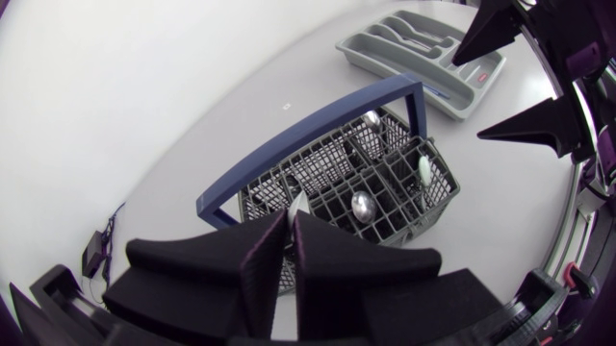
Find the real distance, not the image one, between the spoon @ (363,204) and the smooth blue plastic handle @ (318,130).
8.7 centimetres
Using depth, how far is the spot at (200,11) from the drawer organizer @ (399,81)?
63.2 centimetres
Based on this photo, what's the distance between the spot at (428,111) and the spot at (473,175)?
15.2 centimetres
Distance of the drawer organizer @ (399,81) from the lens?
14.3 centimetres
